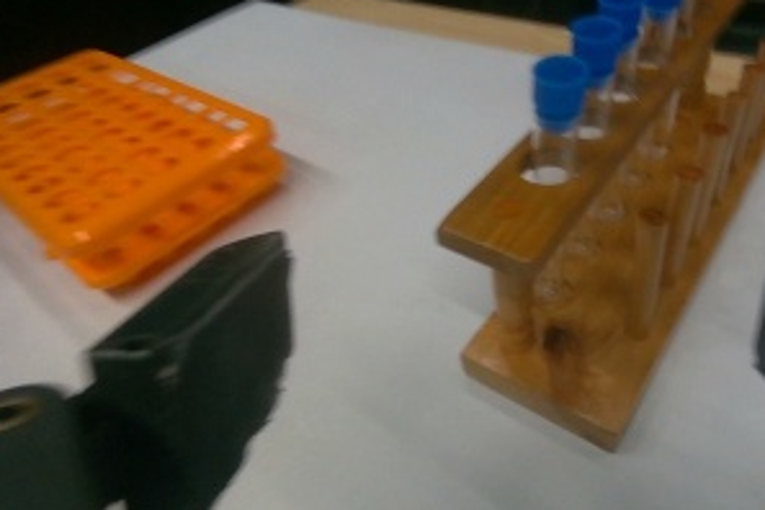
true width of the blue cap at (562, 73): 0.014 m.
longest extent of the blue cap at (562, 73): 0.022 m.
